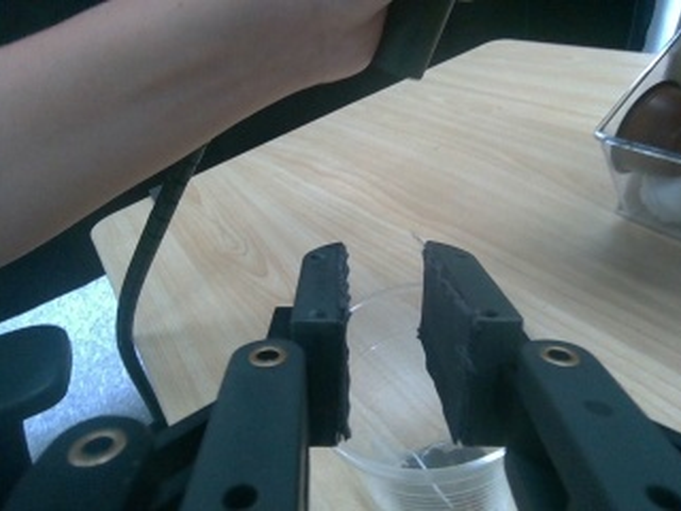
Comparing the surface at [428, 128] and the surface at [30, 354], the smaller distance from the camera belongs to the surface at [30, 354].
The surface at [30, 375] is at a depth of 34.9 centimetres.
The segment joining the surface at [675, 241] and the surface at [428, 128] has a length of 26.0 centimetres.
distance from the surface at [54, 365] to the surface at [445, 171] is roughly 35.4 centimetres
